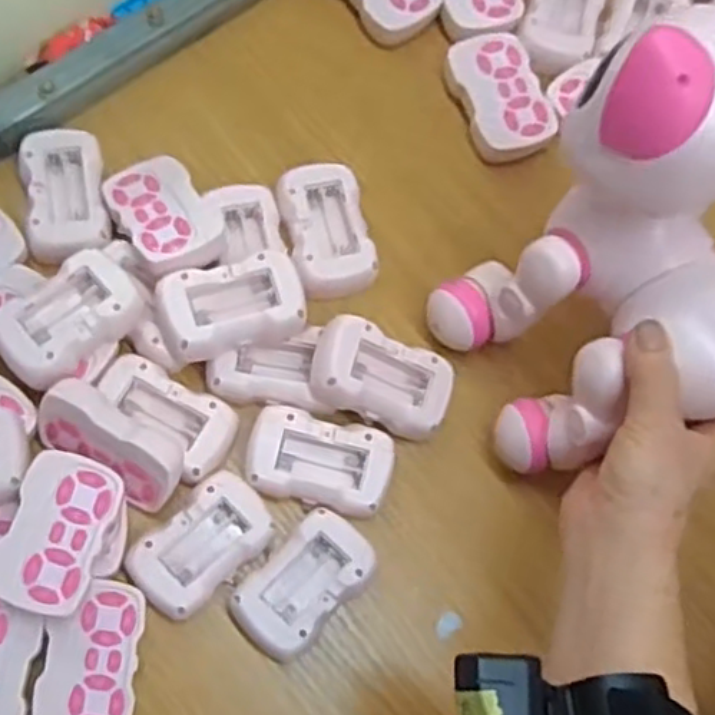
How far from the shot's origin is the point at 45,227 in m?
0.545

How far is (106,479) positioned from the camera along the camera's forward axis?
1.540ft

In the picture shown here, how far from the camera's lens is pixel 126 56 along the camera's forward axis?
1.984ft

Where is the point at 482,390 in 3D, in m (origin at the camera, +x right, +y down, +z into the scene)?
(0.079, 0.023, 0.573)

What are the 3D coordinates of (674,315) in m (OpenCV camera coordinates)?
(0.161, -0.019, 0.478)

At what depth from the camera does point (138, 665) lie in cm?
46.1

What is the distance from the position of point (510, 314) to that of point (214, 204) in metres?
0.195

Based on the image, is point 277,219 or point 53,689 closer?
point 53,689

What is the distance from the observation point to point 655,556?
413 mm

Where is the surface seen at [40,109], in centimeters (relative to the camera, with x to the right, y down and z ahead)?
(-20.7, -16.0, 57.3)

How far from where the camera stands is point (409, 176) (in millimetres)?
631

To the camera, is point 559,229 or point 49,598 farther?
point 559,229

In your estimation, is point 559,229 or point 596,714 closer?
point 596,714

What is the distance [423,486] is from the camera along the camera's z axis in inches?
21.60

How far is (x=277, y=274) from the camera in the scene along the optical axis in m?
0.531

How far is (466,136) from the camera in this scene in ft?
2.091

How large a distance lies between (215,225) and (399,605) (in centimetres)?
25.8

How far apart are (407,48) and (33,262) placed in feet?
0.997

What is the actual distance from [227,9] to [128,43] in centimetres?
8.0

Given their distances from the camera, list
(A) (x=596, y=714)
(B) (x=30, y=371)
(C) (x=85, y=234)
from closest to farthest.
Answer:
(A) (x=596, y=714) < (B) (x=30, y=371) < (C) (x=85, y=234)

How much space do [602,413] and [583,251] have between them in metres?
0.090

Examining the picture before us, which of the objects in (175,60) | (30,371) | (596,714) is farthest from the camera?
(175,60)

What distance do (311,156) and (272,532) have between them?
270mm
